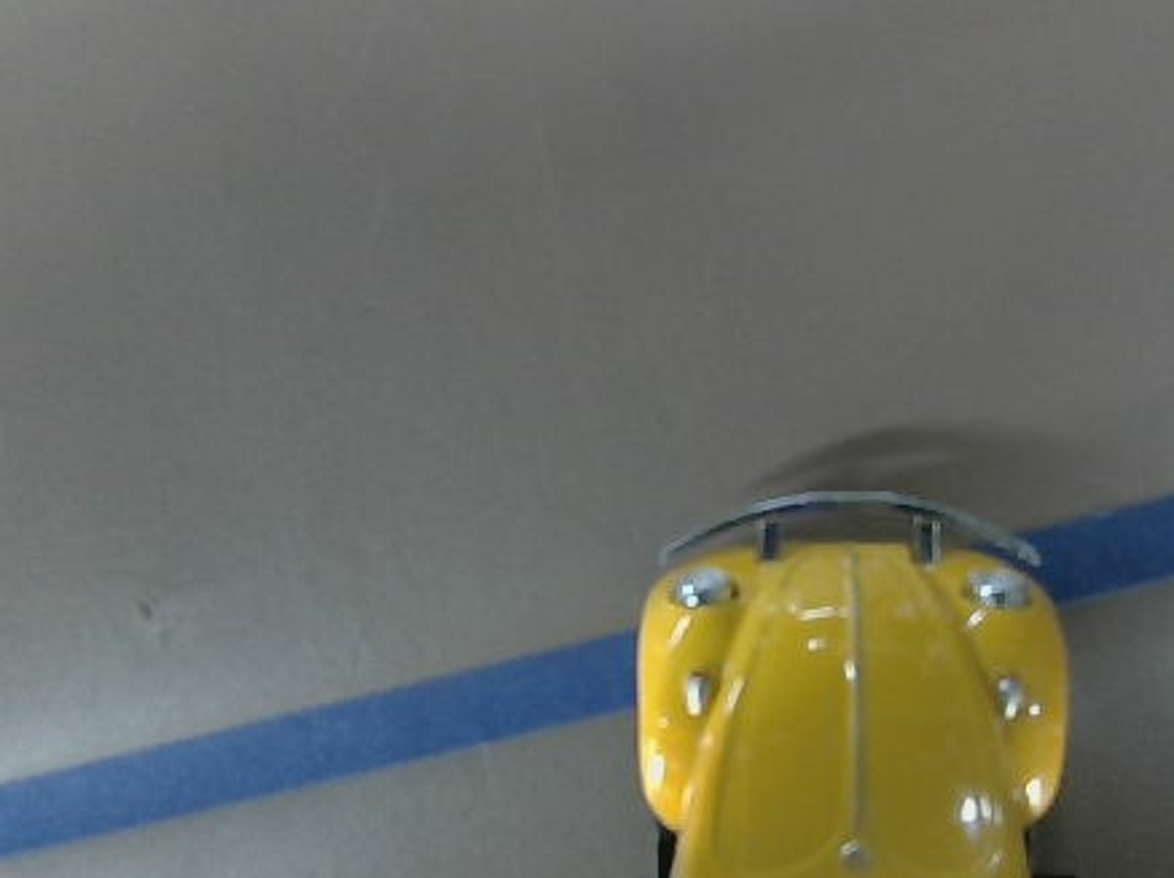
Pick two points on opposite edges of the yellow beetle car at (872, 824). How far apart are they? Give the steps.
Real span ≈ 4.0 cm
Opposite edges: (662, 824), (1032, 824)
Apparent span = 1032 − 662 = 370 px
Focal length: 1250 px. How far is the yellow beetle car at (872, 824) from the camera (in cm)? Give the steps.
Depth = focal length × real span ÷ apparent span = 1250 × 4.0 ÷ 370 = 13.5 cm
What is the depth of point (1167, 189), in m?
0.157
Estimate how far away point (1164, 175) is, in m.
0.157
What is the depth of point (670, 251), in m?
0.163
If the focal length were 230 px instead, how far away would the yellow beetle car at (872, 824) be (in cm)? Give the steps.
Depth = focal length × real span ÷ apparent span = 230 × 4.0 ÷ 370 = 2.5 cm
